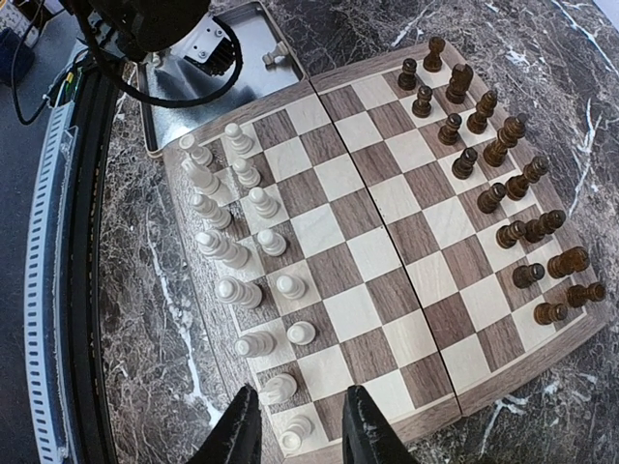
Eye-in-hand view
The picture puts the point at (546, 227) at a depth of 174 mm.
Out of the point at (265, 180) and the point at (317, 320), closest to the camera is the point at (317, 320).
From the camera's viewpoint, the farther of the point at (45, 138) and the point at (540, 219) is the point at (45, 138).
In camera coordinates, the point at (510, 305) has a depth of 191 mm.
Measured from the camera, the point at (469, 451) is 189 mm away.
